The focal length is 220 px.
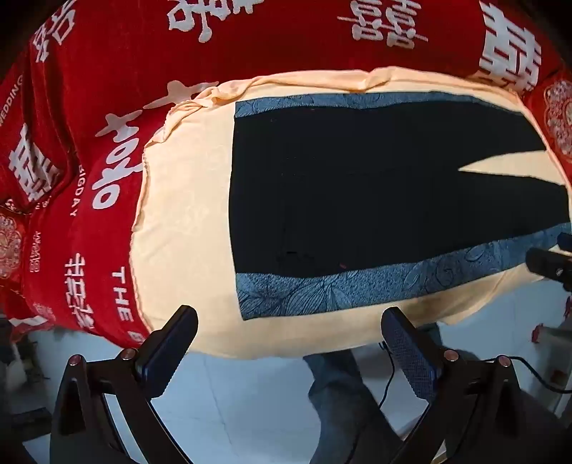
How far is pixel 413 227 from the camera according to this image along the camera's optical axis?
29.1cm

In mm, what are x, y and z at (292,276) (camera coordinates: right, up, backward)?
(5, -50, -302)

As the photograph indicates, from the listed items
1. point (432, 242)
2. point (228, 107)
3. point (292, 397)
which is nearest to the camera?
point (432, 242)

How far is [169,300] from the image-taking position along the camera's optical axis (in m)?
0.329

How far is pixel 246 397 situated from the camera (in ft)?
2.624

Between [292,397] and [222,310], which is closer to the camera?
[222,310]

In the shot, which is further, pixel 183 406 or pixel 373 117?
pixel 183 406

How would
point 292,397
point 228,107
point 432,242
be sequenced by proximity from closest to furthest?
point 432,242
point 228,107
point 292,397

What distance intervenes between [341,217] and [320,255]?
64 mm

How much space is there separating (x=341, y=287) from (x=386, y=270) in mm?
69

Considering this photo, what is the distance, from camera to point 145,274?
34.2cm

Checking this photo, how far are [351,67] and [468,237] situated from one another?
438mm

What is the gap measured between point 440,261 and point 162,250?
1.517ft

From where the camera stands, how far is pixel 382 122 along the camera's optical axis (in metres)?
0.350

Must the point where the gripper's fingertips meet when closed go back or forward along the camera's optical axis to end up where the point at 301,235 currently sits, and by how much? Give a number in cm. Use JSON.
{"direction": "forward", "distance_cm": 17.9}

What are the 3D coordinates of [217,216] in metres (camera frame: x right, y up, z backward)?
(-0.118, 0.040, -0.347)

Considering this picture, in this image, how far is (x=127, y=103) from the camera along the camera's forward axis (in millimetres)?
358

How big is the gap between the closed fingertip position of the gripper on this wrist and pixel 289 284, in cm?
17.3

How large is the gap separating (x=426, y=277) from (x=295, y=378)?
75.2cm

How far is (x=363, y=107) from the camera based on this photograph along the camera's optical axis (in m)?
0.363

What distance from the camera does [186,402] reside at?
0.825m

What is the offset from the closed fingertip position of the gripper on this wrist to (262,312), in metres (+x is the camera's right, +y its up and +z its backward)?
(-0.037, -0.070, -0.174)

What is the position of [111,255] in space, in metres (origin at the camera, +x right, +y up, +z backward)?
(-0.390, -0.034, -0.365)

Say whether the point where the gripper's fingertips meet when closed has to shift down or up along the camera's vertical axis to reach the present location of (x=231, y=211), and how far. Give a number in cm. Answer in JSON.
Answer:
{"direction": "up", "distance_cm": 8.0}

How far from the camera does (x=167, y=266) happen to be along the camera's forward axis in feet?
1.115

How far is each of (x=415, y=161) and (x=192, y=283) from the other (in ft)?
1.417
